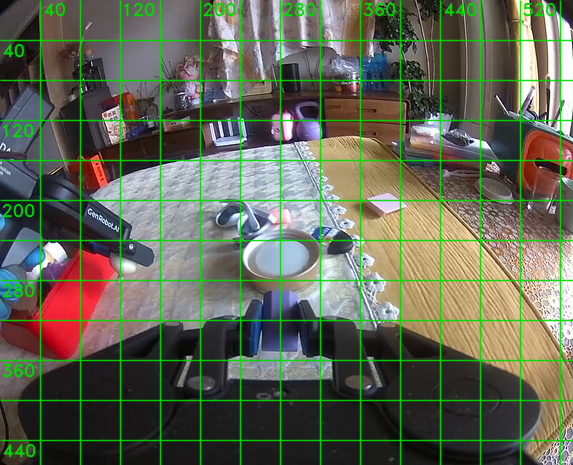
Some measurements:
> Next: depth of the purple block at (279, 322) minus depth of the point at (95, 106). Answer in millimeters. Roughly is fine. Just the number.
-1622
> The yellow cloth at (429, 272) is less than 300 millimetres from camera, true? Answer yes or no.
yes
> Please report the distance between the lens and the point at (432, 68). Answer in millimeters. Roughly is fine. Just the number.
1180
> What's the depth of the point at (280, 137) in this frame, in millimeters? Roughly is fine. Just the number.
1608
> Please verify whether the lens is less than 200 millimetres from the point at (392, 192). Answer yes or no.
no
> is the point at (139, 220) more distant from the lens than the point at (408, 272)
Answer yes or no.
yes
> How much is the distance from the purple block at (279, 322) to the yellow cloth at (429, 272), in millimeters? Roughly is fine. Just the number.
198
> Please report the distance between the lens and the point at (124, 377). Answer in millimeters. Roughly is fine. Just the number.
52
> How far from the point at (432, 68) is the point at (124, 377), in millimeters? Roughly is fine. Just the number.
1860
